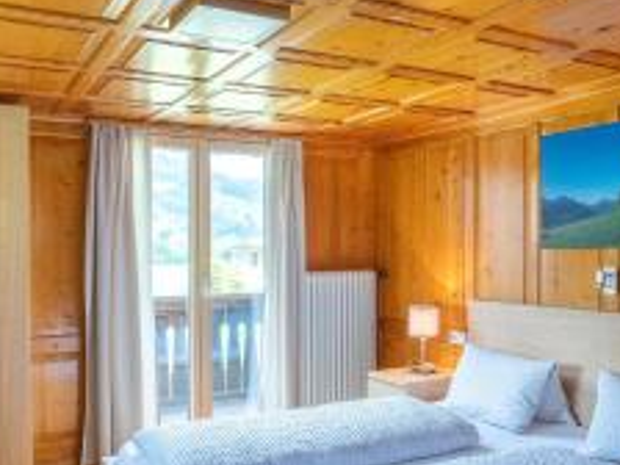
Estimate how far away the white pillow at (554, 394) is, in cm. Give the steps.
Endpoints: (555, 362), (555, 425)
Physical size ≈ 32.6 cm
Size in pixels = 425 - 362 = 63 px
Focal length ≈ 720 px
Distance from the camera = focal length × physical size / size in pixels = 720 × 32.6 / 63 = 372.6 cm
